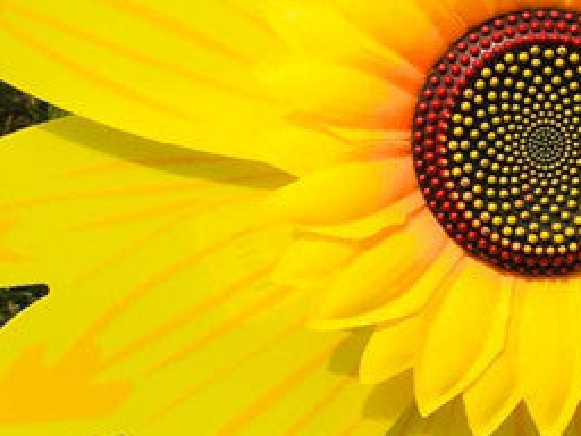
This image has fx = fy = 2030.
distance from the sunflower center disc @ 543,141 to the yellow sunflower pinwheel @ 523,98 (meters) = 0.012
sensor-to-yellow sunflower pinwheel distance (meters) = 0.509
